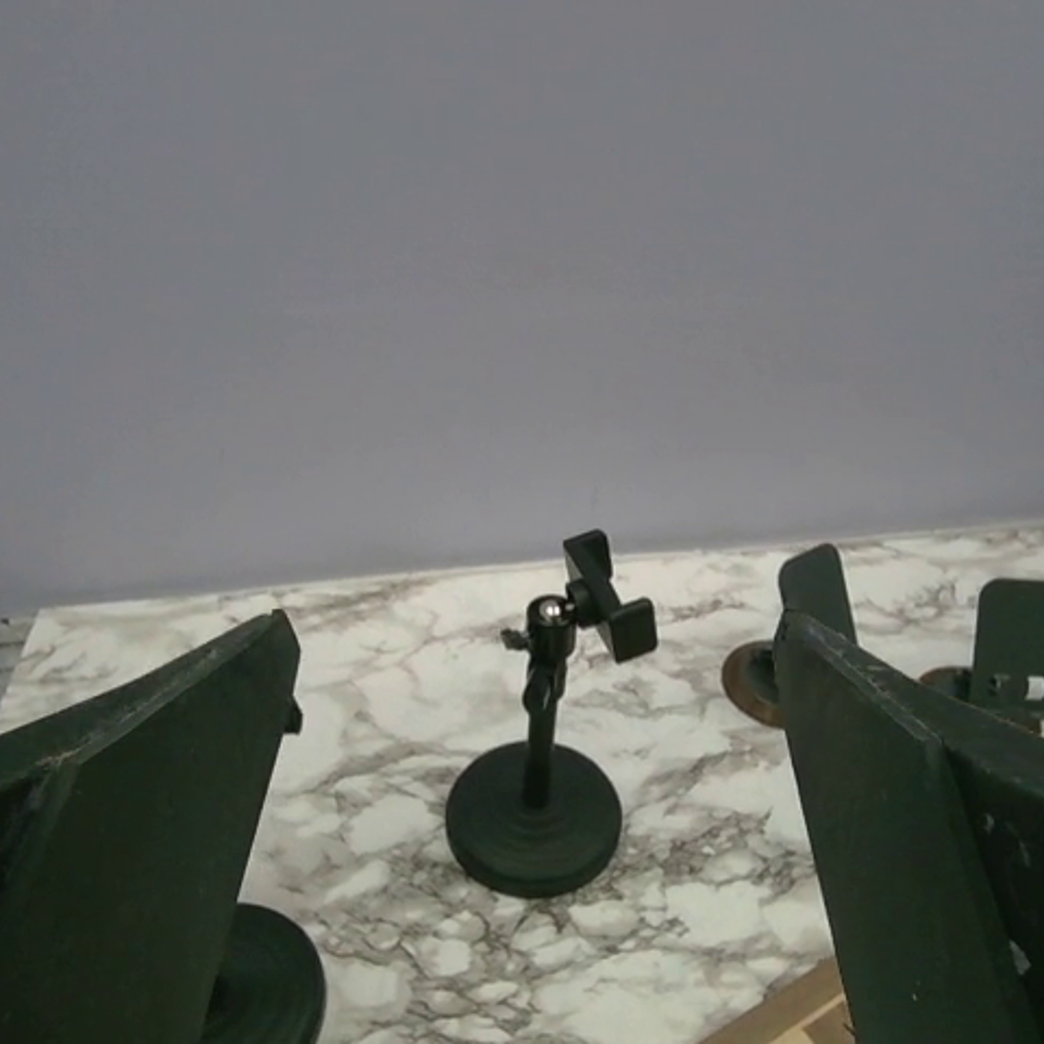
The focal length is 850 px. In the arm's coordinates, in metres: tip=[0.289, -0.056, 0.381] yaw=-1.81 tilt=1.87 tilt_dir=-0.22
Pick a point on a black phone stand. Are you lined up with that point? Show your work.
Black phone stand: pixel (531, 805)
Going straight down, the gripper lands: below the image
Gap right in the image ≈ 0.003 m
Gap up in the image ≈ 0.240 m
Image right, in the arm's axes = (cos(yaw), sin(yaw)) = (cos(-1.81), sin(-1.81)) = (-0.237, -0.972)
Image up, in the arm's axes = (-sin(yaw), cos(yaw)) = (0.972, -0.237)
Move = gap right × image right + gap up × image up = 0.003 × (-0.237, -0.972) + 0.240 × (0.972, -0.237) = (0.233, -0.060) m
Target = tip + move = (0.289, -0.056) + (0.233, -0.060) = (0.522, -0.116) m
Length of the move = √(0.233² + (-0.060)²) = 0.241 m
Lined up (within 0.02 m)? 0.241 ≥ 0.02, so no
